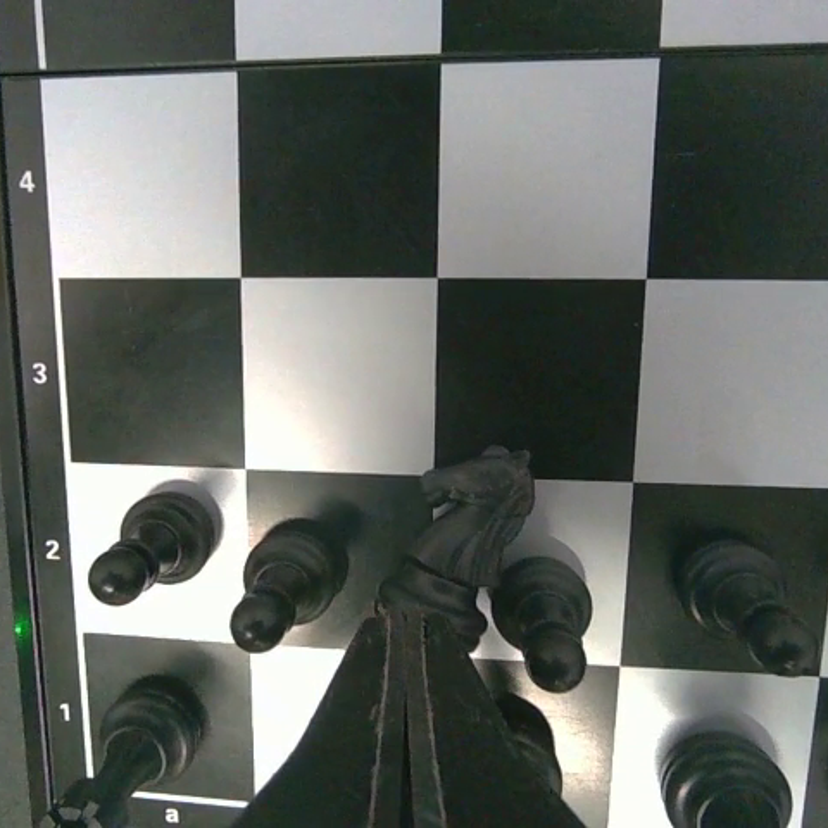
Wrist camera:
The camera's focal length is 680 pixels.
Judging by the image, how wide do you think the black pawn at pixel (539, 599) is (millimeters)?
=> 14 mm
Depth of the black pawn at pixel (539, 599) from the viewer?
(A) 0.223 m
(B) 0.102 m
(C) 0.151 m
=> (B) 0.102 m
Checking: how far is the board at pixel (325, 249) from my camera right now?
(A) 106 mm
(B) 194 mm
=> (A) 106 mm
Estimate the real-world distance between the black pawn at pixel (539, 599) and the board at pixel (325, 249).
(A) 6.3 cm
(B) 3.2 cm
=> (A) 6.3 cm
